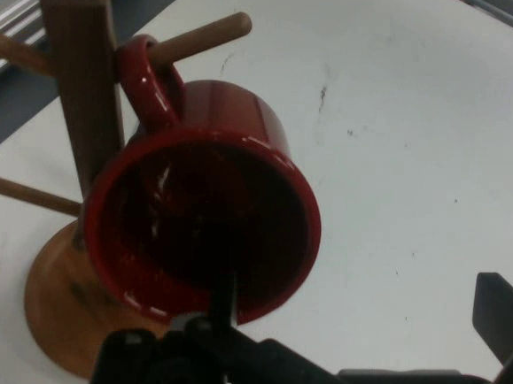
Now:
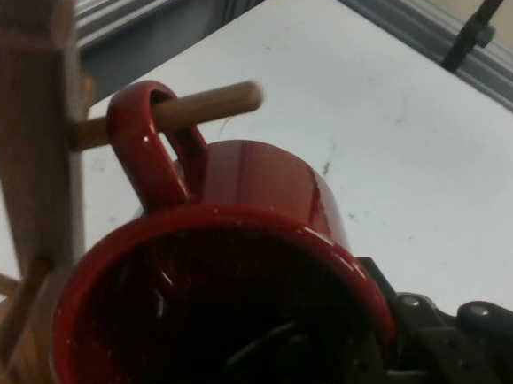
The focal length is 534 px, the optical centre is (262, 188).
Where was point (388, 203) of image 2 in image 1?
[383, 117]
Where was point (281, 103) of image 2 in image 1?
[276, 35]
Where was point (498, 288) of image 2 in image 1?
[487, 183]
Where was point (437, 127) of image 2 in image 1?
[426, 42]
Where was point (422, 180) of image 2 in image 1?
[413, 94]
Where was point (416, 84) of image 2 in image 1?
[404, 2]
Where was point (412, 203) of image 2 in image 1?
[405, 116]
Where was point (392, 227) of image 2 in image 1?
[388, 139]
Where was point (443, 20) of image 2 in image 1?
out of view
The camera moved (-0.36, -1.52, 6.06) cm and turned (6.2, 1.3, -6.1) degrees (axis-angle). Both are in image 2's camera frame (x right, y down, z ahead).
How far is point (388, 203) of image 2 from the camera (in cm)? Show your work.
In image 1: (383, 117)
Lens distortion: small
Without the rotation = (383, 117) rotated by (-6.2, -1.3, 6.1) degrees = (373, 188)
Shift in x = 373 - 388 = -15 px
Pixels from centre = 373 - 262 = 111 px
Depth = (focal length * move right - pixels from centre * move ahead) / shift = (534 * (-0.36) - 111 * 6.06) / (-15) = (-192.24 - 672.66) / (-15) = -864.9 / (-15) = 57.7 cm
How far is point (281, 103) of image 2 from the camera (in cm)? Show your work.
In image 1: (276, 35)
Lens distortion: small
Without the rotation = (276, 35) rotated by (-6.2, -1.3, 6.1) degrees = (276, 97)
Shift in y = 97 - 103 = -6 px, too small to triangulate
Depth by eye: about 62.3 cm
